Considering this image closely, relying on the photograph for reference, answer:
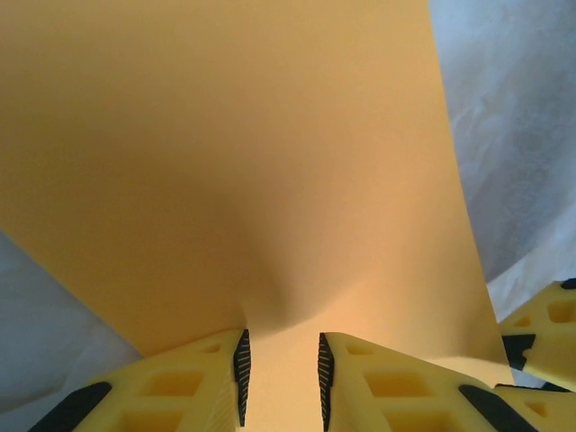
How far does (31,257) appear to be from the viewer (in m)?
0.061

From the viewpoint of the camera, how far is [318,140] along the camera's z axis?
0.281 ft

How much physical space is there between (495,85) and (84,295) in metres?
0.136

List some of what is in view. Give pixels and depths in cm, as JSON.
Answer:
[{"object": "paper", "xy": [235, 162], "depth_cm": 7.6}]

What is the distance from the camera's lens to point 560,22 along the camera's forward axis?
0.127 m

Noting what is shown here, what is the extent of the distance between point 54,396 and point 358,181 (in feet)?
0.283

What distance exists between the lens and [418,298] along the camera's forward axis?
0.134 m

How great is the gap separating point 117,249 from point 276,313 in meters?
0.046

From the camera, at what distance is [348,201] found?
3.85 inches

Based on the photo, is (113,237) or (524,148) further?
(524,148)

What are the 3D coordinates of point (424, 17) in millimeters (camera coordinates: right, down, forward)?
(37, -52, 91)

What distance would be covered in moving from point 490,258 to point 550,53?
8.7 centimetres

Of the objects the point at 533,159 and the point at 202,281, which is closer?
the point at 202,281

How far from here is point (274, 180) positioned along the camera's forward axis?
0.083m

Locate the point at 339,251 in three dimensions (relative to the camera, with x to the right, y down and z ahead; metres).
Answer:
(0.017, 0.009, 0.102)

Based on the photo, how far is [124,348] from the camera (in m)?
0.077

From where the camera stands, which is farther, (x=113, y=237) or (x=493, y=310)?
(x=493, y=310)

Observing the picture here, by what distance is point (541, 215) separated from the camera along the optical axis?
180 mm
